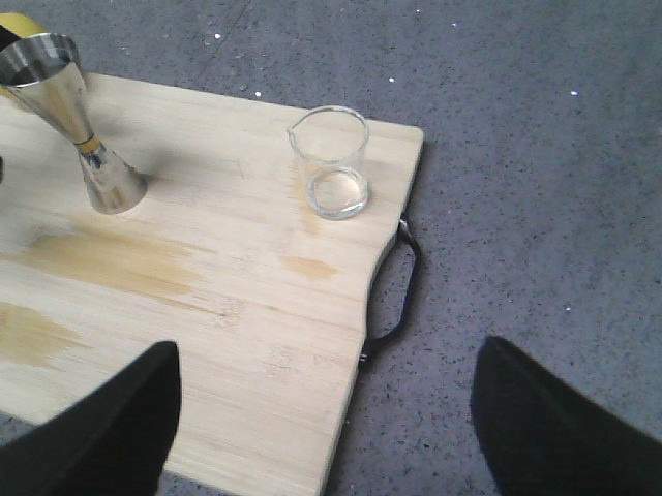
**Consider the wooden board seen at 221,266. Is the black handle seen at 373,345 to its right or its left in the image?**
Right.

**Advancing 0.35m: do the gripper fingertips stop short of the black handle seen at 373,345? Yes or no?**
No.

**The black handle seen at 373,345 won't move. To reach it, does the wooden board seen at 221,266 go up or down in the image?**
Down.

